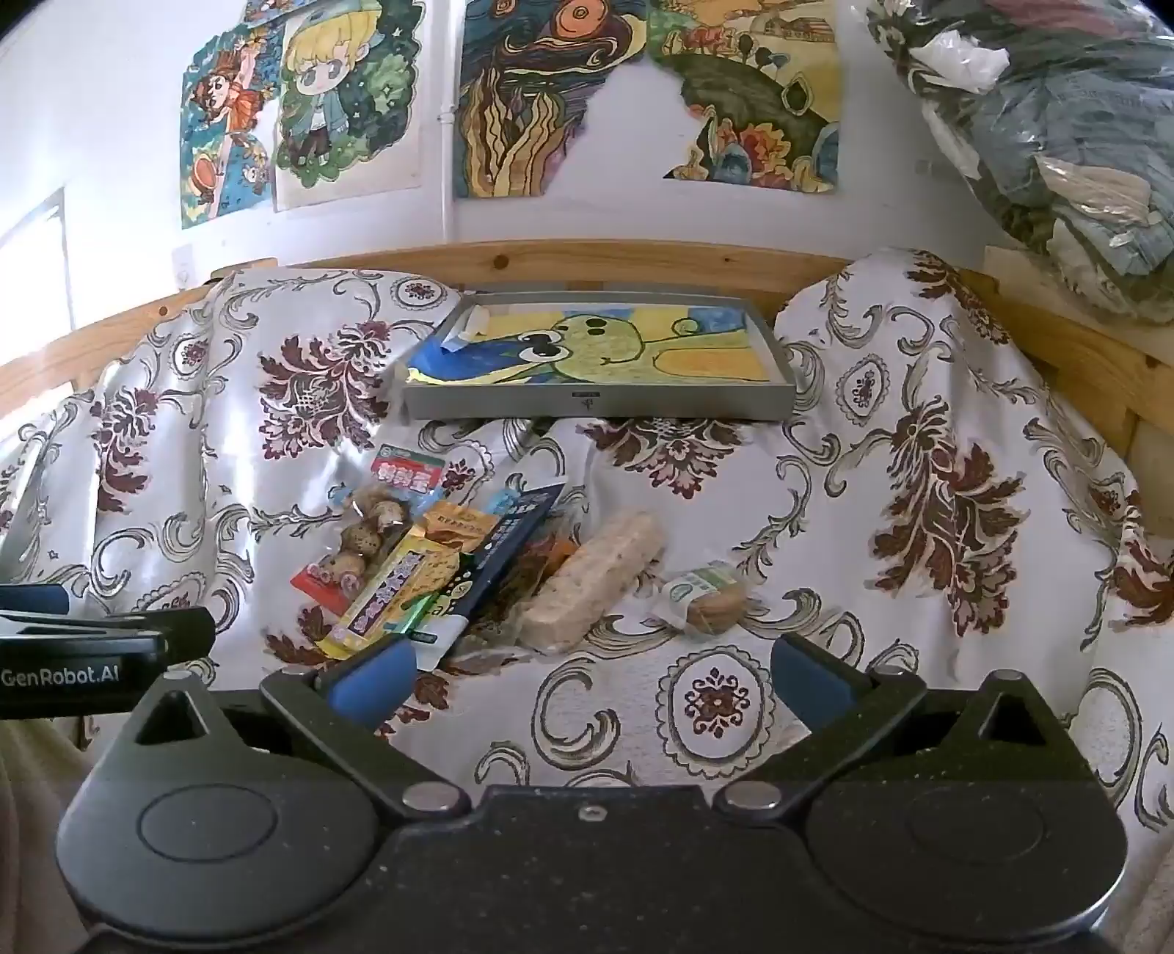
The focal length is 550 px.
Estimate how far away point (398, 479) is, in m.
0.415
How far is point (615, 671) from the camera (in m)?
0.289
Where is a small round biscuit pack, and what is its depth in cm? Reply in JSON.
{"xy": [709, 599], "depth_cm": 30.9}
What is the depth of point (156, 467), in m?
0.380
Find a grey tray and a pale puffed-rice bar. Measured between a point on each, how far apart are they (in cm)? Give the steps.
Grey tray: at (602, 404), depth ≈ 46.4 cm
Pale puffed-rice bar: at (595, 580), depth ≈ 33.3 cm
Gap across the image ≈ 13.2 cm
Depth gap = 46.4 - 33.3 = 13.1 cm
Total distance = sqrt(gap across the image^2 + depth gap^2) = sqrt(13.2^2 + 13.1^2) = 18.6 cm
